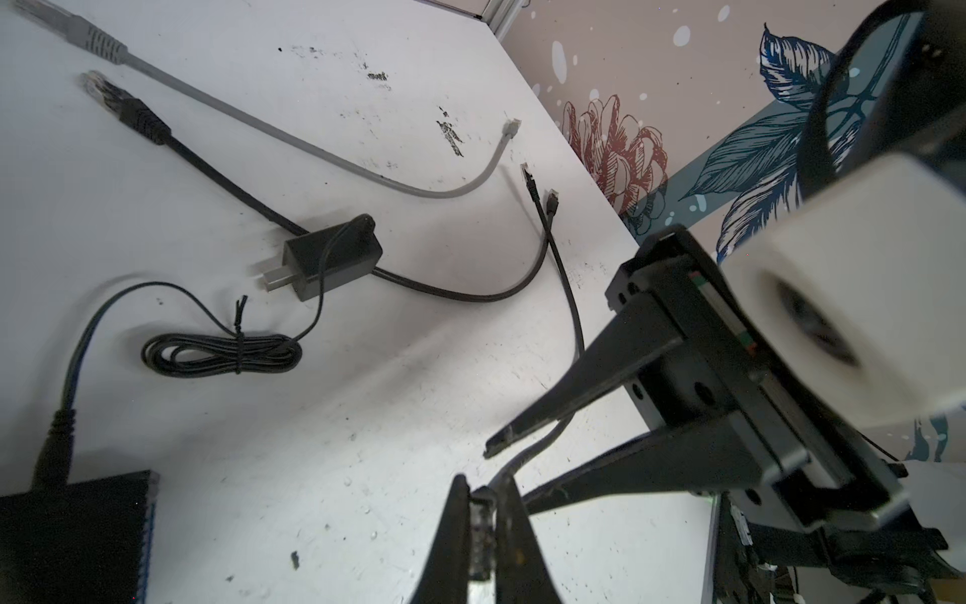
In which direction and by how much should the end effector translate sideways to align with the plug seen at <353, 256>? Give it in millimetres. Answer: 74 millimetres to the left.
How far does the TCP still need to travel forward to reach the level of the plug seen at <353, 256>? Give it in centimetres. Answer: 13.2 centimetres.
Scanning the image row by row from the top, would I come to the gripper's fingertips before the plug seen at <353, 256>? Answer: No.
